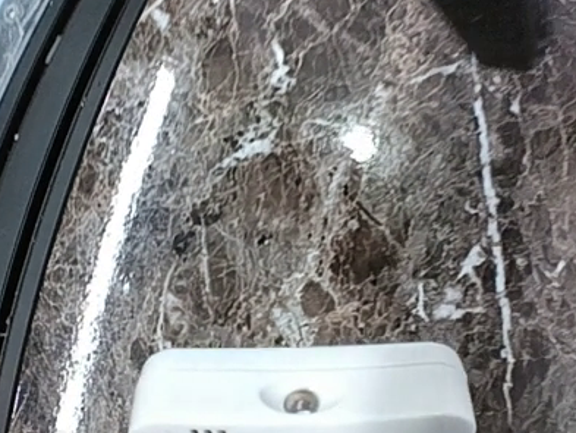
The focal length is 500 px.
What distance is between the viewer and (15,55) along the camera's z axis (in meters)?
0.239

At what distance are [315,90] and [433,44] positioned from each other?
77mm

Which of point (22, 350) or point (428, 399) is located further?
point (22, 350)

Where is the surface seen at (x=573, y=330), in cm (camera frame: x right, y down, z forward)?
(15.6, 6.3, 23.9)

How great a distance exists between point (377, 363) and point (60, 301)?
189 millimetres

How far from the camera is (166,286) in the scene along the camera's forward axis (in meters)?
0.225

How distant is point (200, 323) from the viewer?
223 millimetres

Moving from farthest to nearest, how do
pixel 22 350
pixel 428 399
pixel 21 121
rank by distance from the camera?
pixel 21 121 → pixel 22 350 → pixel 428 399

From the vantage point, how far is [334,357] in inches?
3.01

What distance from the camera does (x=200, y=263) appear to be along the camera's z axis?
0.752 ft

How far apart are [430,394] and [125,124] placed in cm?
21.1

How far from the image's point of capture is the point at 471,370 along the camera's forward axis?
0.230 meters

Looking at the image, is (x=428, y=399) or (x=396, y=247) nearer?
(x=428, y=399)

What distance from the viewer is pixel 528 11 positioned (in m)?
0.063

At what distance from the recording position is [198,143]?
0.793 ft

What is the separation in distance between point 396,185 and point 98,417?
18.3cm

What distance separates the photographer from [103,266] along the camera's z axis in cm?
22.4

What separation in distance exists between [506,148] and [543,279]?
74 mm

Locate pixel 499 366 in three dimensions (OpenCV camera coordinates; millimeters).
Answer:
(107, 76, 232)

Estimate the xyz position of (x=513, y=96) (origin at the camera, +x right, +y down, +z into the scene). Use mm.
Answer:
(131, -70, 267)

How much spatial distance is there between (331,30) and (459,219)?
12.3 centimetres

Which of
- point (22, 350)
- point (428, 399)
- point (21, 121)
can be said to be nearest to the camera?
point (428, 399)

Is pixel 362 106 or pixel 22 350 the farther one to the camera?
pixel 362 106
